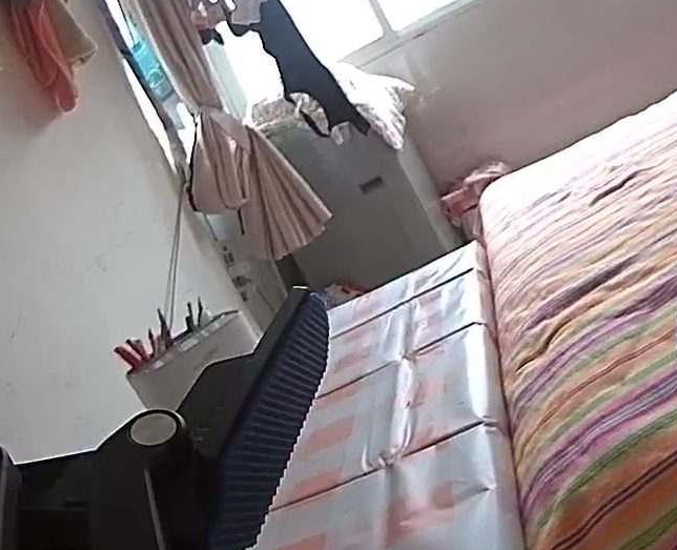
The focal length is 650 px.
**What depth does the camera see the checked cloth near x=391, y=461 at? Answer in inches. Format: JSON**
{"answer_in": 22}

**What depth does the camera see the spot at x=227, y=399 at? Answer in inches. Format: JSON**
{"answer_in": 4}

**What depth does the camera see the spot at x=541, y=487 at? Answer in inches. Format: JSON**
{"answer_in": 16}

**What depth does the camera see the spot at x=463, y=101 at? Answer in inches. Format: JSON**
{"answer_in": 107}

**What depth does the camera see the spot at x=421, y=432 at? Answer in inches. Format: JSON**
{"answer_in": 23}

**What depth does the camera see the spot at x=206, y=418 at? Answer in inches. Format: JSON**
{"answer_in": 4}

